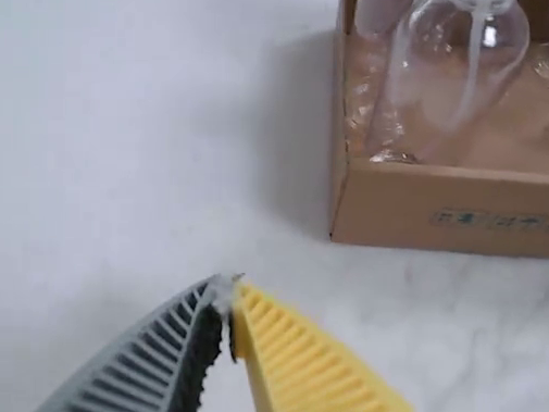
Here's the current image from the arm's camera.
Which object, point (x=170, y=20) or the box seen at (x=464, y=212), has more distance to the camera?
point (x=170, y=20)
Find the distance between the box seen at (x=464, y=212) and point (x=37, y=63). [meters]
0.288
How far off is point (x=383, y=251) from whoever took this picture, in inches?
10.2
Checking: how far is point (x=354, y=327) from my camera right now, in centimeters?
23.9
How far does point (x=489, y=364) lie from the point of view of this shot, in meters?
0.230
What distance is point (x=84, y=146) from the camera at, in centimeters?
29.3
